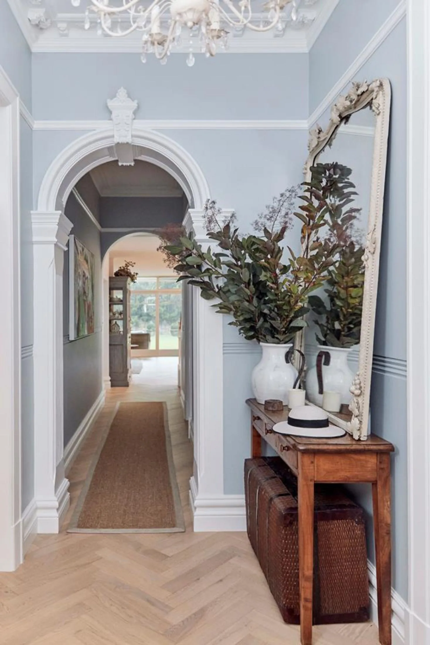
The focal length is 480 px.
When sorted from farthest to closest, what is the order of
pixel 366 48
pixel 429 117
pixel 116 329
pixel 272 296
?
pixel 116 329 > pixel 272 296 > pixel 366 48 > pixel 429 117

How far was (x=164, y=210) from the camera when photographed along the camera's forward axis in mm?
6648

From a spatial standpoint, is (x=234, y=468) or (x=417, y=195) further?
(x=234, y=468)

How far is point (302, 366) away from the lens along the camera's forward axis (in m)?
2.50

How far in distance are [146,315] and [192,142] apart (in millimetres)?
13209

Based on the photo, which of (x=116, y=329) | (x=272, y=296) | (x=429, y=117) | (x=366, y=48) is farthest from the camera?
(x=116, y=329)

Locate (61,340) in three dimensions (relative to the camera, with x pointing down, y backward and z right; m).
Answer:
(0.12, -3.12, -0.99)

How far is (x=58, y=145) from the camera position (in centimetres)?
292

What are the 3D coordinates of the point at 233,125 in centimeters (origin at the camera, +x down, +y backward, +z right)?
(-120, -295, 11)

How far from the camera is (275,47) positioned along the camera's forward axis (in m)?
2.94

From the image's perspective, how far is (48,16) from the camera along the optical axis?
270 centimetres

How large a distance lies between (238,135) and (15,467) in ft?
7.45

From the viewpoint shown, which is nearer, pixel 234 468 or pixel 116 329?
pixel 234 468

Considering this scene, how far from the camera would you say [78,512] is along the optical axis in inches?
123

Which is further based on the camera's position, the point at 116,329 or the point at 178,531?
the point at 116,329

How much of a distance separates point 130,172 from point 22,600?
4.65 metres

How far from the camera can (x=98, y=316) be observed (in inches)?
253

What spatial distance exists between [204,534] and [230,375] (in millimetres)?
944

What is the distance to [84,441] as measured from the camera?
492cm

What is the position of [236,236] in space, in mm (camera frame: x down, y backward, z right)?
(-465, -2631, 114)

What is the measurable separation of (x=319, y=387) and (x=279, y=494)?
22.4 inches

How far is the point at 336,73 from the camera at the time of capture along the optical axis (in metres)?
2.49

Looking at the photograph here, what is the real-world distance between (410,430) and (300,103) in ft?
7.05
